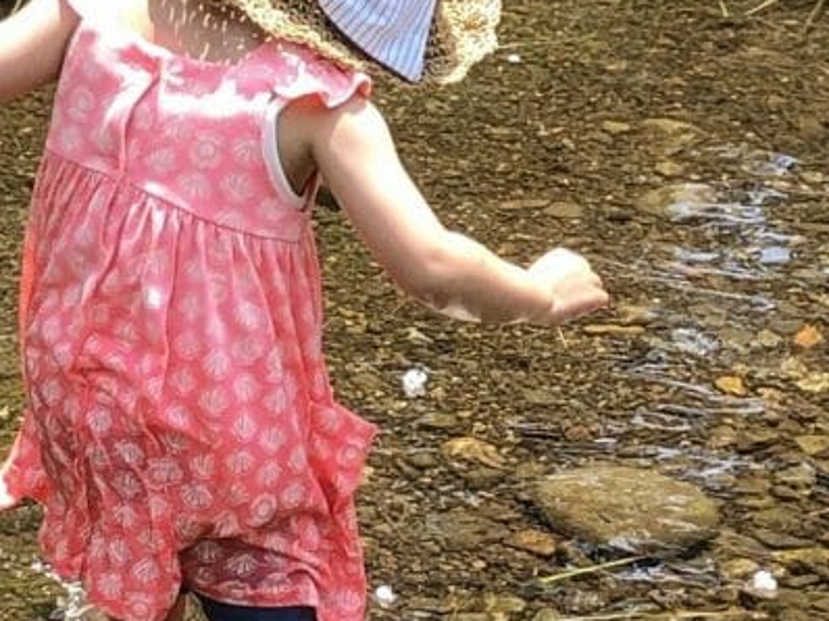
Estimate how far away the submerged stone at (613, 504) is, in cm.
345.9
